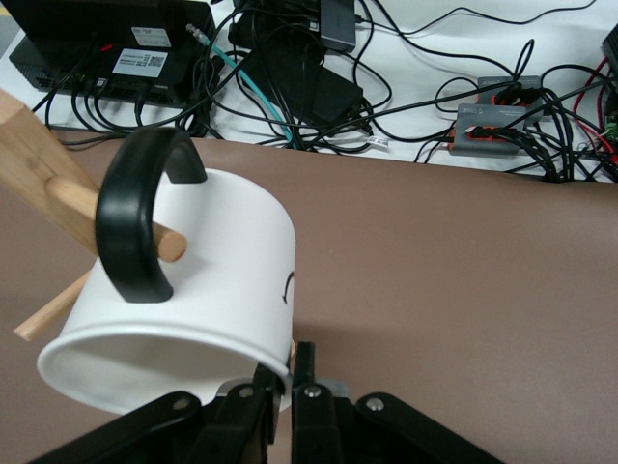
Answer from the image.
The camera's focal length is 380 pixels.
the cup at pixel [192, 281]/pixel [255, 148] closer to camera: cup at pixel [192, 281]
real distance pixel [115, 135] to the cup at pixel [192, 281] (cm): 50.8
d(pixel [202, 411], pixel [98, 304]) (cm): 5.0
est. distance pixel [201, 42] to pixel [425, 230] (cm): 43.9
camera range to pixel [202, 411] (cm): 11.4
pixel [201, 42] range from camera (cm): 57.1
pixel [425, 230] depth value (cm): 48.5
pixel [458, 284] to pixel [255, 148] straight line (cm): 32.9
